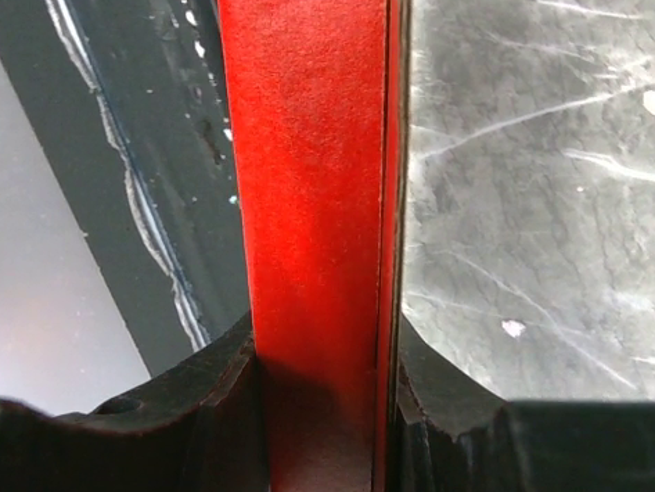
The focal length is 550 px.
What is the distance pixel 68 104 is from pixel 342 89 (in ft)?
0.781

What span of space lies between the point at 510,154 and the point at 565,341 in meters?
0.086

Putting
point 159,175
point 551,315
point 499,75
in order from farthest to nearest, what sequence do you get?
point 159,175 > point 551,315 > point 499,75

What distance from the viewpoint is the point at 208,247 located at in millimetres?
283

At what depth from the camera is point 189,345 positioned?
1.036 ft

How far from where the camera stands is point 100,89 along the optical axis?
10.35 inches

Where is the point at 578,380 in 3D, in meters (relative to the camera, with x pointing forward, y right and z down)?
(0.237, 0.111, 0.059)

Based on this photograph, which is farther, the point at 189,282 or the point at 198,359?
the point at 189,282

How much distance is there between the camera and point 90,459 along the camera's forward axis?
0.046 metres

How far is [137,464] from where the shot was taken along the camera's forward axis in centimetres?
4.9

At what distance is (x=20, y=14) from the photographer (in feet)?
0.861

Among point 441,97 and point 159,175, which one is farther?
point 159,175

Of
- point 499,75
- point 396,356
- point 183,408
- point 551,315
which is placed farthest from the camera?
point 551,315

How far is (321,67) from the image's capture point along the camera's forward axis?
81mm

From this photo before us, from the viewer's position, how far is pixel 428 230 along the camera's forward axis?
0.769 feet

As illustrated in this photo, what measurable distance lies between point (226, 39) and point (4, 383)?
41.8 centimetres

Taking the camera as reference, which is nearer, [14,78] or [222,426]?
[222,426]

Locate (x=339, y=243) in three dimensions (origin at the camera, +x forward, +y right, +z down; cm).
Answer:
(9.2, 0.2, 0.0)

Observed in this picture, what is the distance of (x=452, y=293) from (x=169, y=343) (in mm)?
171

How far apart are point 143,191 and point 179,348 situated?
96mm

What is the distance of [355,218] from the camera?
0.090m

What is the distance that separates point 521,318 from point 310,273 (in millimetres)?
167

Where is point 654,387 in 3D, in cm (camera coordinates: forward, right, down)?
(22.5, 13.9, 6.0)
